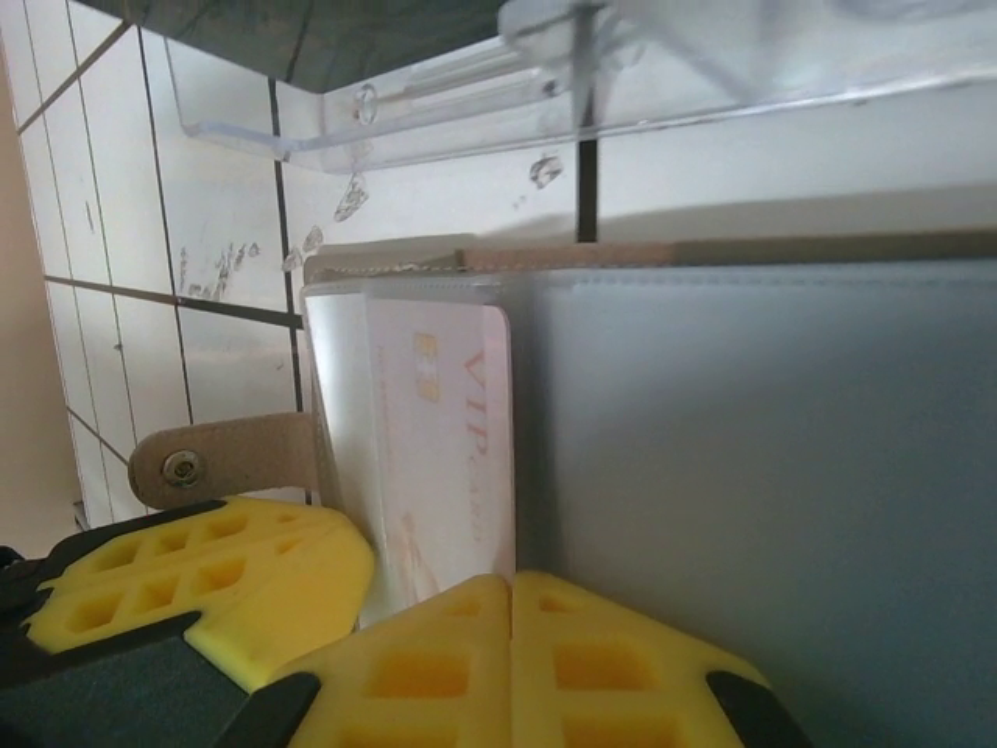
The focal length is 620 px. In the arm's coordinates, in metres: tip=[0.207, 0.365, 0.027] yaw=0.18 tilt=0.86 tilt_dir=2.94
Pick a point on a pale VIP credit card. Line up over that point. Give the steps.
Pale VIP credit card: at (438, 354)
Going straight down, the gripper lands at: (566, 579)
Offset right in the picture: about -0.019 m
Offset up in the picture: about 0.037 m
Picture right, in the arm's axes = (cos(yaw), sin(yaw)) = (cos(0.18), sin(0.18)) = (0.984, 0.179)
Picture up, in the arm's axes = (-sin(yaw), cos(yaw)) = (-0.179, 0.984)
Move = offset right * picture right + offset up * picture up = -0.019 * (0.984, 0.179) + 0.037 * (-0.179, 0.984) = (-0.025, 0.033) m
New position = tip + move = (0.207, 0.365) + (-0.025, 0.033) = (0.182, 0.398) m
Distance to move = sqrt((-0.025)^2 + 0.033^2) = 0.041 m
Lined up already (within 0.02 m)? 0.041 >= 0.02, so no
